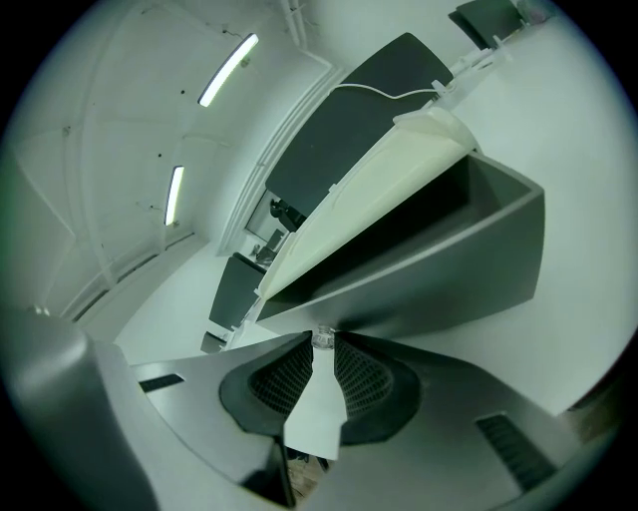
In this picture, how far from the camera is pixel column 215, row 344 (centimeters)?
about 130.6 centimeters
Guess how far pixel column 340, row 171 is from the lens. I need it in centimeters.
about 44.3 centimeters
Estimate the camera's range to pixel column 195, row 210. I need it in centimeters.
about 316.3 centimeters
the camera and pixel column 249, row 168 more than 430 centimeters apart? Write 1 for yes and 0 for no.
0
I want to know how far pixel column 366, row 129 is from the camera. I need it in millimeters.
about 367 millimeters
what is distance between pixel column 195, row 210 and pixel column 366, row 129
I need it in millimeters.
about 4511 millimeters
